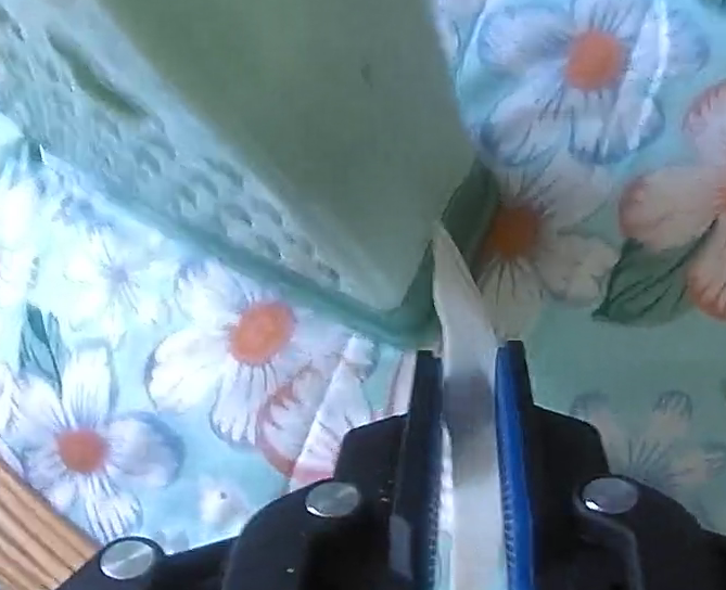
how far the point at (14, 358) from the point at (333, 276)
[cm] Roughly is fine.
Around 14 cm.
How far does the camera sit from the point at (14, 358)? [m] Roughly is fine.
Roughly 0.22 m.
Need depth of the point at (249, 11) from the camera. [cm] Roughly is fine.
I'd say 8 cm.
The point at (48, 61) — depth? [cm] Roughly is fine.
The depth is 10 cm.
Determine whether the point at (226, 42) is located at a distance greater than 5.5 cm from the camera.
Yes
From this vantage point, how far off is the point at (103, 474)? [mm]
Around 196 mm.
